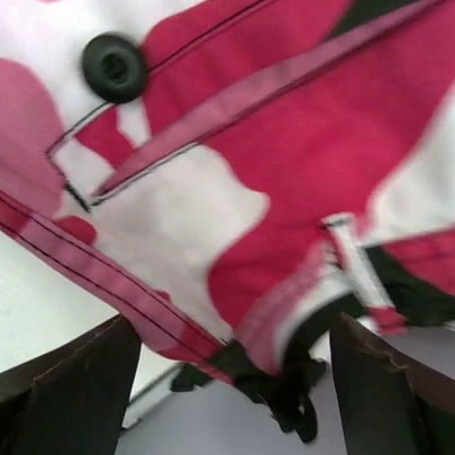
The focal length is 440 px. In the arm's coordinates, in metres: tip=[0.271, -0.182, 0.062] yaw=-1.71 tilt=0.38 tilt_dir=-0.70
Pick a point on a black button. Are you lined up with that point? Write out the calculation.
Black button: at (114, 63)
Going straight down, the gripper lands at: (224, 287)
Error right in the image ≈ -0.030 m
Error up in the image ≈ 0.077 m
Image right, in the arm's axes = (cos(yaw), sin(yaw)) = (cos(-1.71), sin(-1.71)) = (-0.139, -0.990)
Image up, in the arm's axes = (-sin(yaw), cos(yaw)) = (0.990, -0.139)
Move = error right × image right + error up × image up = -0.030 × (-0.139, -0.990) + 0.077 × (0.990, -0.139) = (0.080, 0.019) m
Target = tip + move = (0.271, -0.182) + (0.080, 0.019) = (0.351, -0.163) m
Distance to move = √(0.080² + 0.019²) = 0.082 m
Lined up (within 0.02 m)? 0.082 ≥ 0.02, so no
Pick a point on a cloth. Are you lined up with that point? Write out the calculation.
Cloth: at (287, 166)
Going straight down, the gripper lands at: (224, 287)
Error right in the image ≈ 0.024 m
Error up in the image ≈ 0.044 m
Image right, in the arm's axes = (cos(yaw), sin(yaw)) = (cos(-1.71), sin(-1.71)) = (-0.139, -0.990)
Image up, in the arm's axes = (-sin(yaw), cos(yaw)) = (0.990, -0.139)
Move = error right × image right + error up × image up = 0.024 × (-0.139, -0.990) + 0.044 × (0.990, -0.139) = (0.040, -0.030) m
Target = tip + move = (0.271, -0.182) + (0.040, -0.030) = (0.311, -0.212) m
Distance to move = √(0.040² + (-0.030)²) = 0.050 m
Lined up (within 0.02 m)? 0.050 ≥ 0.02, so no
